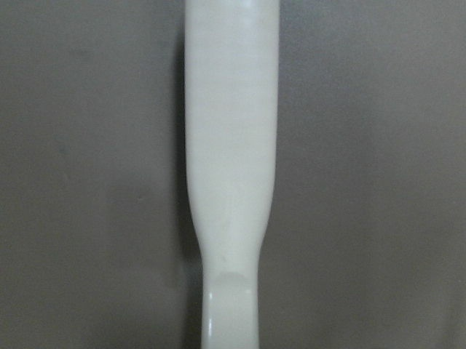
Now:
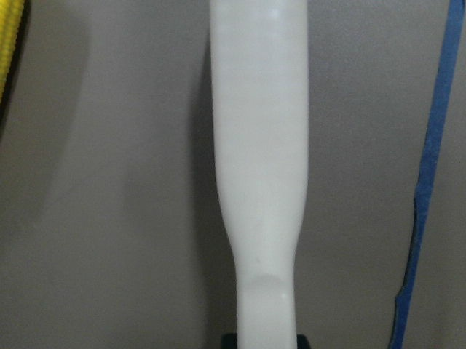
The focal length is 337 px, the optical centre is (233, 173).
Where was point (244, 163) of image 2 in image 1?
moved
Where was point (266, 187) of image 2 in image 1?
moved
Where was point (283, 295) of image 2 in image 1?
moved
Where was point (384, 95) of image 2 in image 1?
out of view
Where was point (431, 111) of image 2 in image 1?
out of view
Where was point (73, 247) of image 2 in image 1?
out of view
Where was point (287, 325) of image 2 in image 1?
moved
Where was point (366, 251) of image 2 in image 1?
out of view
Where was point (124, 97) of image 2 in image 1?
out of view
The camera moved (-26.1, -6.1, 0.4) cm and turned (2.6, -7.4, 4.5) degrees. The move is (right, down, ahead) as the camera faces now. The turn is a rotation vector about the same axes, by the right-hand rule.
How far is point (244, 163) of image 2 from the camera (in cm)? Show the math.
In image 1: it moved, so can't triangulate
Depth by eye ≈ 12.2 cm
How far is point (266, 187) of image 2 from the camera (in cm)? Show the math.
In image 1: it moved, so can't triangulate
Depth by eye ≈ 12.1 cm
